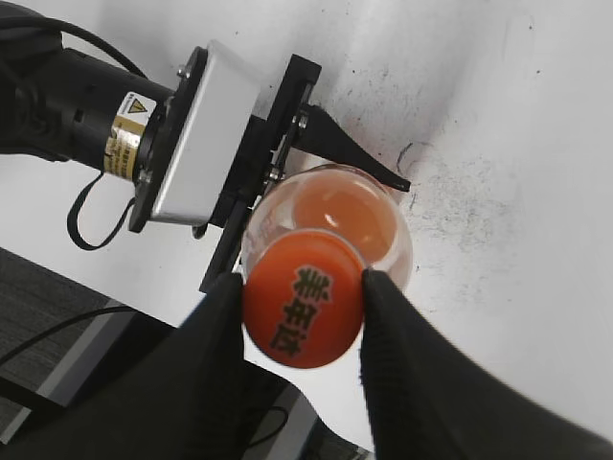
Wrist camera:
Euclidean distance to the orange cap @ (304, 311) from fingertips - 1.3 centimeters
